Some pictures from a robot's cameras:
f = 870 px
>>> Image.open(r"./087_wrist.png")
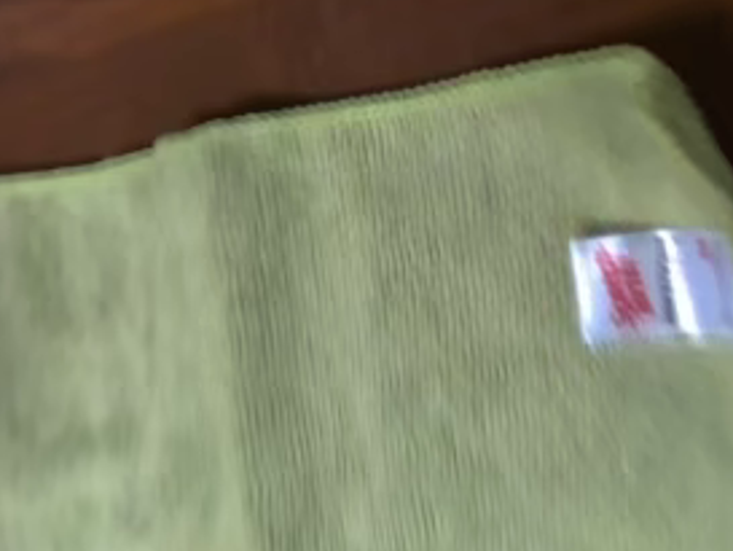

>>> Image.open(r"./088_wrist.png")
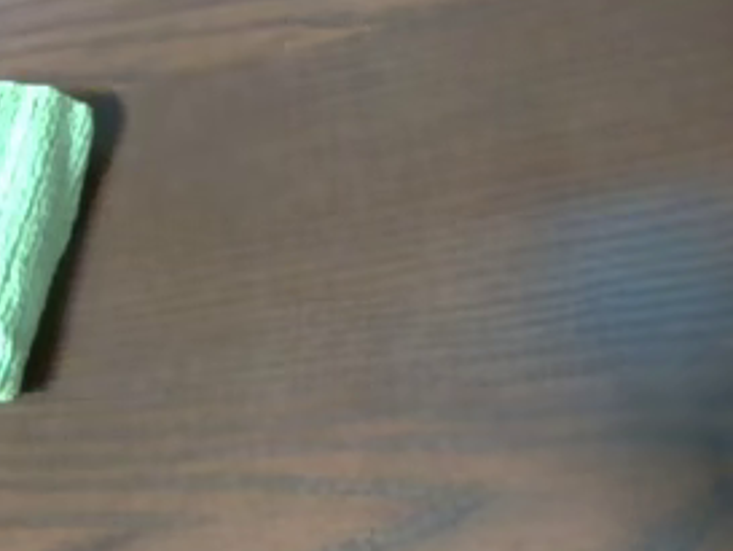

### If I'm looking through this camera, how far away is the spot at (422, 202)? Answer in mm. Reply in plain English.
Somewhere near 295 mm.

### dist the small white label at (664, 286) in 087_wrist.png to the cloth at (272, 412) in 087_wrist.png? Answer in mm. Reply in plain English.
Close to 102 mm.

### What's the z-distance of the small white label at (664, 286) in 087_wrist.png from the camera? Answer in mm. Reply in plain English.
Maybe 175 mm.

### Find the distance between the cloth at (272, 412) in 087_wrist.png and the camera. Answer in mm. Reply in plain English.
Approximately 222 mm.

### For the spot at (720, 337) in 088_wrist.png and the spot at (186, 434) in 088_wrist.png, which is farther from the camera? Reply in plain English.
Looks like the spot at (186, 434) in 088_wrist.png.

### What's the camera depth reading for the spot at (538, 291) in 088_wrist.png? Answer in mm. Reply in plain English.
Roughly 266 mm from the viewpoint.

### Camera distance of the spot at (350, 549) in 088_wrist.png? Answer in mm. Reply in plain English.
That's 252 mm.

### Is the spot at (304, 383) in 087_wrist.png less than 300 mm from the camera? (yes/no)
Yes.

